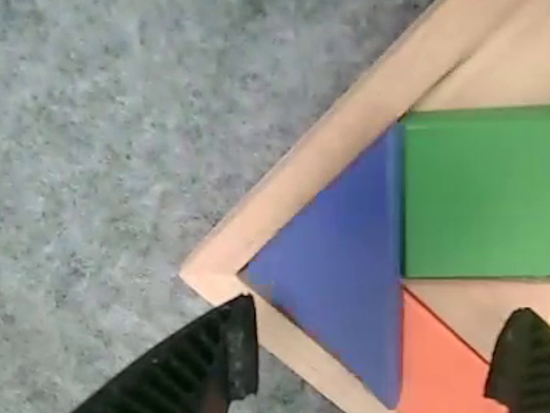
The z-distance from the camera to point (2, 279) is 17.2 centimeters.
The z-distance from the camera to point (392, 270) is 14.5 centimeters.
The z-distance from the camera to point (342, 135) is 13.1 centimeters.
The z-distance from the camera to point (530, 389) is 10.0 centimeters.
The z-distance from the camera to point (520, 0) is 12.3 centimeters.
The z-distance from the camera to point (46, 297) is 17.3 centimeters.
